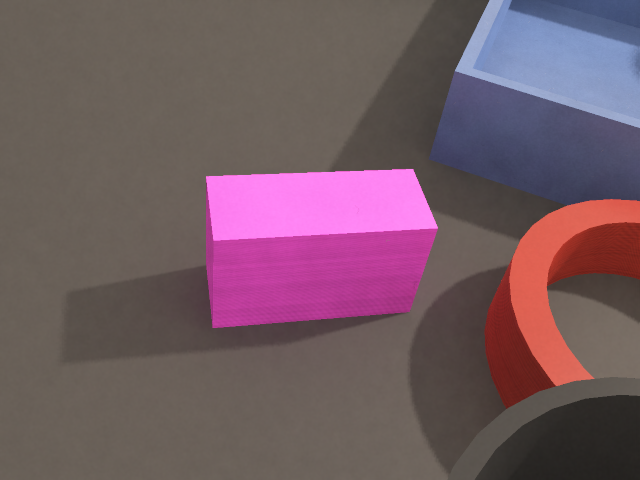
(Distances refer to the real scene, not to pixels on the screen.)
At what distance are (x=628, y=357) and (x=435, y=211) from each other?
7.8cm

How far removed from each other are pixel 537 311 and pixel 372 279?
0.148ft

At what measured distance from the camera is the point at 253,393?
7.24 inches

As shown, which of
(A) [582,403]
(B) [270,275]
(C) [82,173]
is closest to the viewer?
(A) [582,403]

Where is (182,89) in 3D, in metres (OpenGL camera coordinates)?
(-0.055, 0.060, -0.276)

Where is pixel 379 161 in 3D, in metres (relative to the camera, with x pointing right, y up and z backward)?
(0.022, 0.029, -0.259)

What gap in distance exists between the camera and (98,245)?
0.21 m

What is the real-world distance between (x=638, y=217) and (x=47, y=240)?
0.18 meters

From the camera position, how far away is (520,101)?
23.3 cm

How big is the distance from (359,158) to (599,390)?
16.9 centimetres

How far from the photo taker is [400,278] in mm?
197

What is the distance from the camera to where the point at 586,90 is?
0.30 metres

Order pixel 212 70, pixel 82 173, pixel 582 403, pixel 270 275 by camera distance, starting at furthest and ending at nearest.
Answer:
pixel 212 70 → pixel 82 173 → pixel 270 275 → pixel 582 403

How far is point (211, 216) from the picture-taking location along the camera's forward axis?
0.18 meters

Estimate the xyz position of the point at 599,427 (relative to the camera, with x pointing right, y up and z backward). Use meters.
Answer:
(0.042, -0.028, -0.104)

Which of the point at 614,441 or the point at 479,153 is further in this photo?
the point at 479,153

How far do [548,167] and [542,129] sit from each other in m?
0.02

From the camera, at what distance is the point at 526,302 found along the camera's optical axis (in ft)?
0.61

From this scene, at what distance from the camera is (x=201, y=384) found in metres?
0.18

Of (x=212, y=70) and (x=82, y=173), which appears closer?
(x=82, y=173)

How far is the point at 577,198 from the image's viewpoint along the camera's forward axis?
250 millimetres

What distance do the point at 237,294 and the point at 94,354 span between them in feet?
0.14

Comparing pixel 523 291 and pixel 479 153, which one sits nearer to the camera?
pixel 523 291
